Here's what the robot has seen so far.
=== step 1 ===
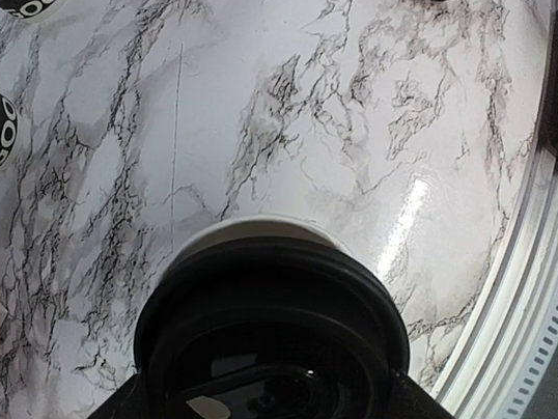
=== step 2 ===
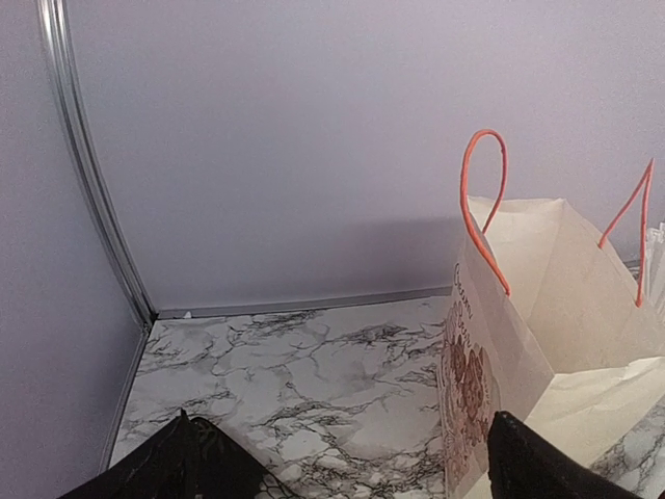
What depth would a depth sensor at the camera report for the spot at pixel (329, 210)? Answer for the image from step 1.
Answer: It's roughly 23.5 cm from the lens.
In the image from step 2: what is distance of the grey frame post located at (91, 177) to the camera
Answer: 44.0 cm or so.
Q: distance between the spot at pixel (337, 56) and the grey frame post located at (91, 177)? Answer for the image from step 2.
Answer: 40.5 cm
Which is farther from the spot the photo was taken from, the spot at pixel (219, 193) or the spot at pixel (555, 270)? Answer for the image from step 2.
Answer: The spot at pixel (219, 193) is more distant.
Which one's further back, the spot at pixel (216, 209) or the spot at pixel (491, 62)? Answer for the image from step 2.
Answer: the spot at pixel (216, 209)
